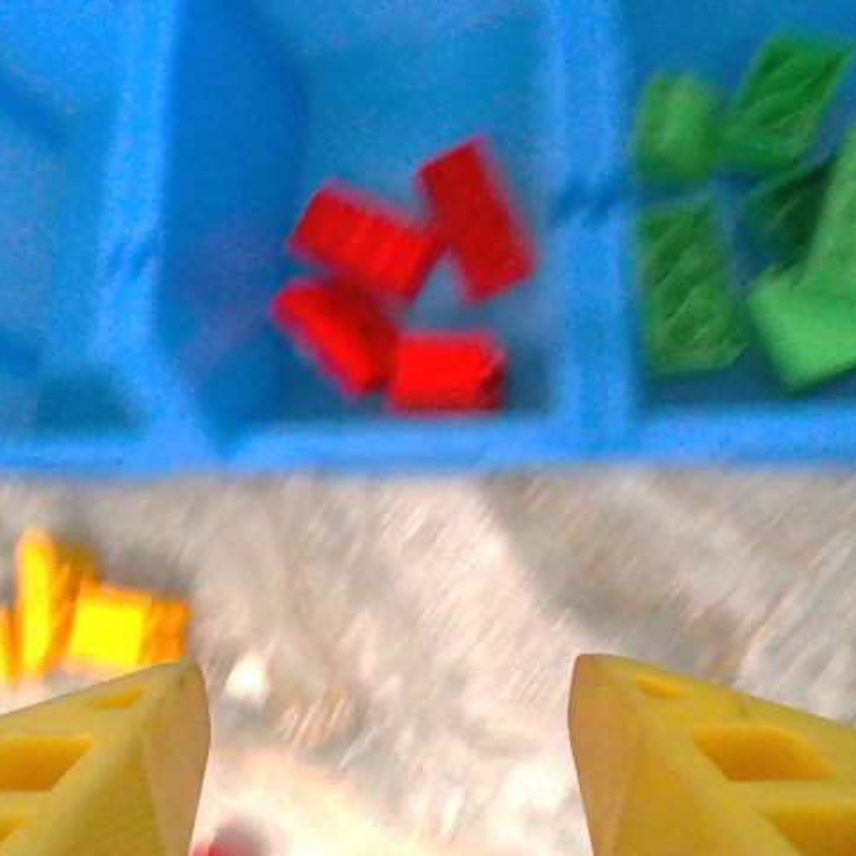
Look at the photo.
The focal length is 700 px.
Query: Hooking the green plastic brick at [691, 316] and towing it leftward across the picture would take it which way, away from the centre or toward the centre?
Result: toward the centre
Query: Which direction, left or right, would you tug the green plastic brick at [691, 316] to get it nearer the middle of the image?
Result: left
